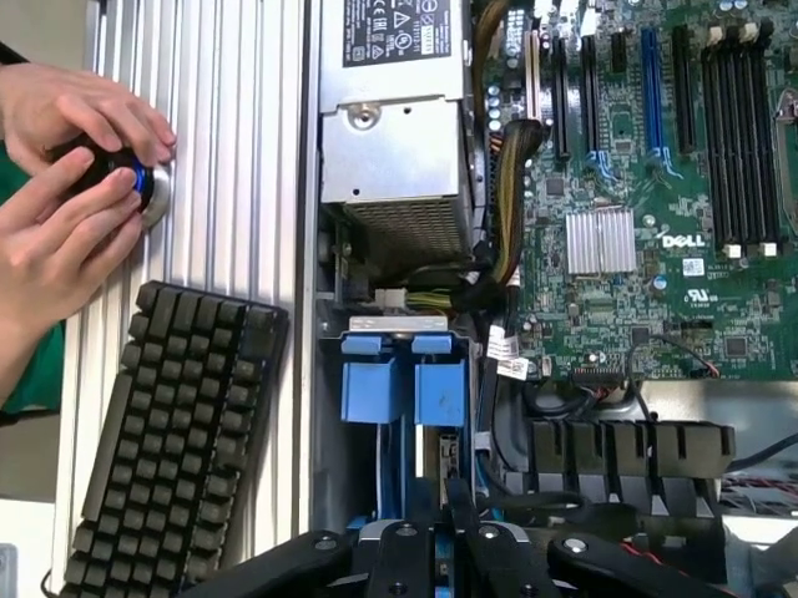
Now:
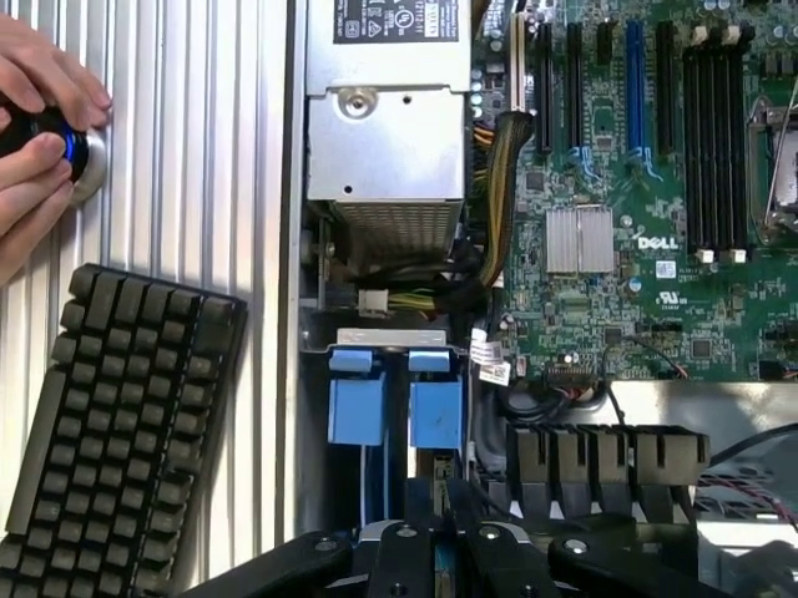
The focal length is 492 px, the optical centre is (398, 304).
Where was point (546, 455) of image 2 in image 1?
[562, 446]
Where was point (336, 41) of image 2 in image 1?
[344, 65]
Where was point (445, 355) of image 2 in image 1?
[447, 339]
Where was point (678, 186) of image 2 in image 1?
[703, 183]
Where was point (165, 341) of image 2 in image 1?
[215, 347]
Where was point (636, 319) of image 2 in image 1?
[664, 318]
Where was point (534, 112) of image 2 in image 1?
[550, 121]
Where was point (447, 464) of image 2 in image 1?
[451, 442]
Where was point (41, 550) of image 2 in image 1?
[110, 535]
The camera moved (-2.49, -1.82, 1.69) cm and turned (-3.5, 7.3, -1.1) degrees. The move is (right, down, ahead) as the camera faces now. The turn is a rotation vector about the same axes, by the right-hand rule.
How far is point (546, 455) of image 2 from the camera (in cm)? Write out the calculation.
Same point in image 1: (562, 446)
Lens distortion: small
Without the rotation = (562, 446) rotated by (3.5, -7.3, 1.1) degrees = (491, 412)
Shift in x = 491 − 546 = -55 px
Pixels from centre = 491 − 398 = 93 px
Depth = (focal length × move right − pixels from centre × move ahead) / shift = (492 × (-2.49) − 93 × 1.69) / (-55) = (-1225.08 − 157.17) / (-55) = -1382.25 / (-55) = 25.1 cm
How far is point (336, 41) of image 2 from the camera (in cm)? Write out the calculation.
Same point in image 1: (344, 65)
Lens distortion: small
Without the rotation = (344, 65) rotated by (3.5, -7.3, 1.1) degrees = (282, 19)
Shift in x = 282 − 336 = -54 px
Pixels from centre = 282 − 398 = -116 px
Depth = (focal length × move right − pixels from centre × move ahead) / shift = (492 × (-2.49) − (-116) × 1.69) / (-54) = (-1225.08 − (-196.04)) / (-54) = -1029.04 / (-54) = 19.1 cm
